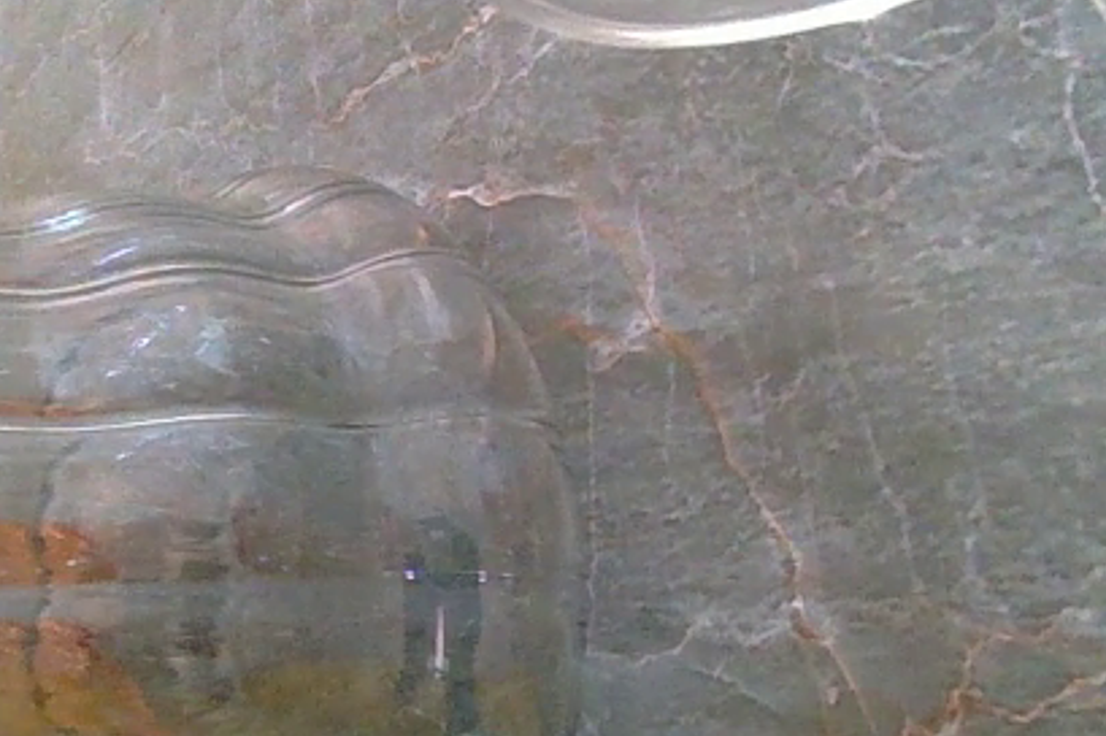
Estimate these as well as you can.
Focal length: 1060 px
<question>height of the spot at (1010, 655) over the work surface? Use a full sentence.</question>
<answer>Measured up from the work surface, the spot at (1010, 655) is at 0.0 cm.</answer>
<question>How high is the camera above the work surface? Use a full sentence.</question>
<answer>The lens's height over the work surface is 9.2 cm.</answer>
